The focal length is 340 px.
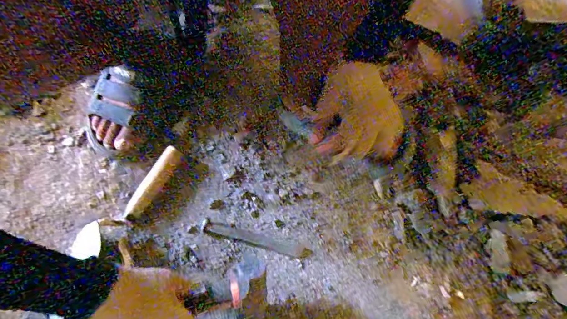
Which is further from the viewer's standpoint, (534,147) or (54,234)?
(534,147)

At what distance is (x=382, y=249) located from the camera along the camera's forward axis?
56.5 cm

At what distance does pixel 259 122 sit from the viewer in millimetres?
631

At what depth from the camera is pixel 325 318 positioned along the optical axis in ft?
1.708

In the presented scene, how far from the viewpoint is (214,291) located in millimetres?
525

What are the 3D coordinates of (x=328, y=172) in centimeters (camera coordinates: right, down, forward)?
(8.0, 2.4, 60.5)

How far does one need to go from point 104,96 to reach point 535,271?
747 mm

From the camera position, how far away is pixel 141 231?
21.53 inches

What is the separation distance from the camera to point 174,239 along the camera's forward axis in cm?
55.2

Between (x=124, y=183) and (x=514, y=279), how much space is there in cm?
64.5

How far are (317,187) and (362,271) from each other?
15.7 cm

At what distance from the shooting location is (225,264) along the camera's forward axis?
542mm

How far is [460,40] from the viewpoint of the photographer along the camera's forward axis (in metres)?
0.624

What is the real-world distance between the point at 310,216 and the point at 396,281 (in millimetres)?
171

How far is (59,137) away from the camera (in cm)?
60.0

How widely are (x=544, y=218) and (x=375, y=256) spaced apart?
0.892ft

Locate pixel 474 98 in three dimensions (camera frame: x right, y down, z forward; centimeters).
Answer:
(34.6, -11.1, 62.0)

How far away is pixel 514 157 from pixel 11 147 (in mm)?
866

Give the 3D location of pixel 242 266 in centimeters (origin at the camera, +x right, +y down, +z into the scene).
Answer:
(-6.5, 16.9, 54.1)
